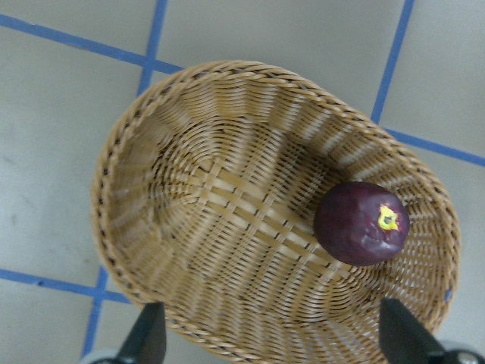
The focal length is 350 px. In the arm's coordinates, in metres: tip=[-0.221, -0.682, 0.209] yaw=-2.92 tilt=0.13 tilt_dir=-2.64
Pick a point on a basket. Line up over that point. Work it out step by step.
Basket: at (217, 166)
Going straight down, the gripper lands at: (231, 225)
Gap right in the image ≈ -0.012 m
Gap up in the image ≈ 0.059 m
Image right, in the arm's axes = (cos(yaw), sin(yaw)) = (cos(-2.92), sin(-2.92)) = (-0.976, -0.220)
Image up, in the arm's axes = (-sin(yaw), cos(yaw)) = (0.220, -0.976)
Move = gap right × image right + gap up × image up = -0.012 × (-0.976, -0.220) + 0.059 × (0.220, -0.976) = (0.025, -0.055) m
Goal = tip + move = (-0.221, -0.682) + (0.025, -0.055) = (-0.196, -0.737) m
Length of the move = √(0.025² + (-0.055)²) = 0.060 m
Lined up already (within 0.02 m)? 0.060 ≥ 0.02, so no
